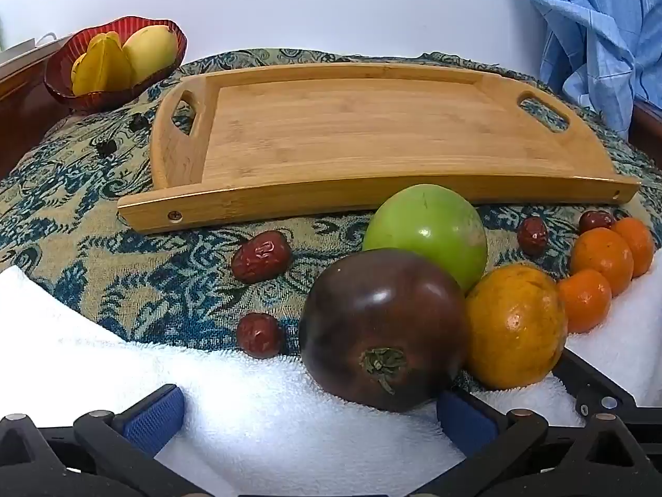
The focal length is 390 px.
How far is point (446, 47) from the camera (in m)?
0.666
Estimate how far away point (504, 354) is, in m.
0.137
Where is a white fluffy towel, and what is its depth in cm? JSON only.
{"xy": [54, 343], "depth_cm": 16.0}
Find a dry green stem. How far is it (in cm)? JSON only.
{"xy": [382, 362], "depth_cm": 13.0}
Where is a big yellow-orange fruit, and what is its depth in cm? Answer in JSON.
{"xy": [516, 325], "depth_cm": 13.4}
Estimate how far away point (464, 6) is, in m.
0.595
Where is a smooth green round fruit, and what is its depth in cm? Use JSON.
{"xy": [430, 228], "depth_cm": 15.5}
